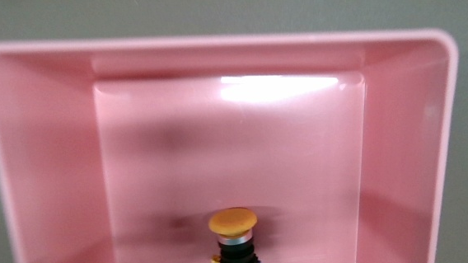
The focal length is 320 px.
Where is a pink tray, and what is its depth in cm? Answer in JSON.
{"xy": [128, 138], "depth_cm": 26.7}
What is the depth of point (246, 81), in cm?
25.6
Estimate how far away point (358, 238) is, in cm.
28.1
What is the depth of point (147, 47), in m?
0.158
